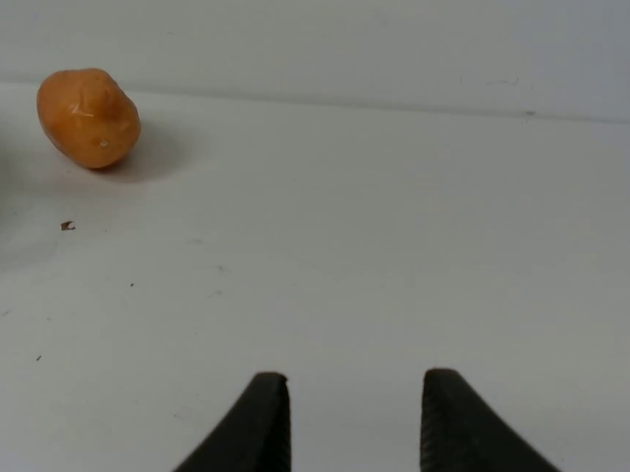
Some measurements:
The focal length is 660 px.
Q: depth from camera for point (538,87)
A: Roughly 565 millimeters.
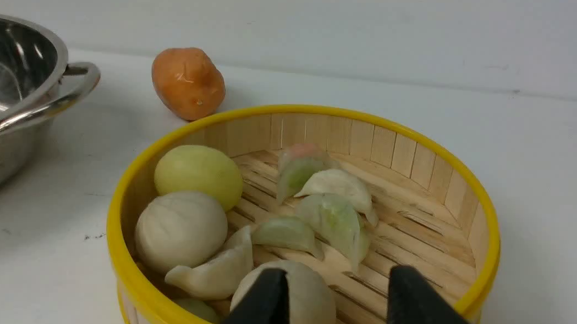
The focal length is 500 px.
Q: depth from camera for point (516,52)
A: Roughly 537 millimeters.
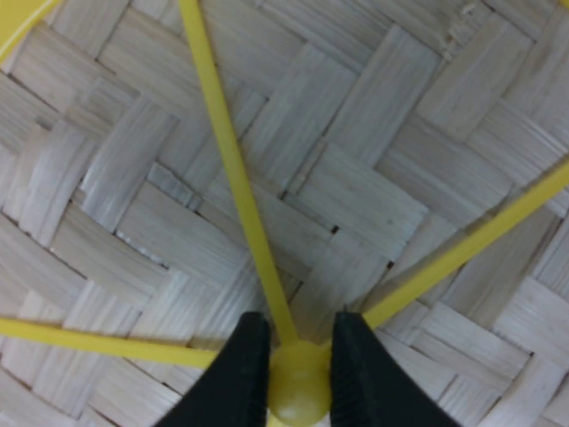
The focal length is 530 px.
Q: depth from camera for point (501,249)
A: Roughly 119 millimeters.
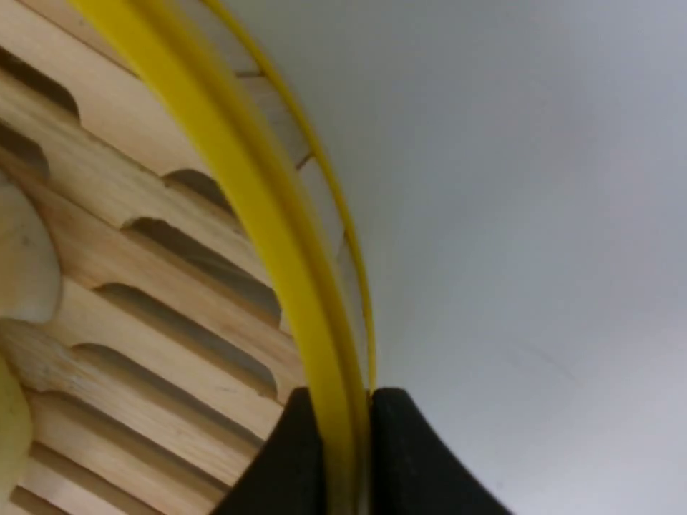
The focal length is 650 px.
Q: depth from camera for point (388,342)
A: Roughly 163 millimeters.
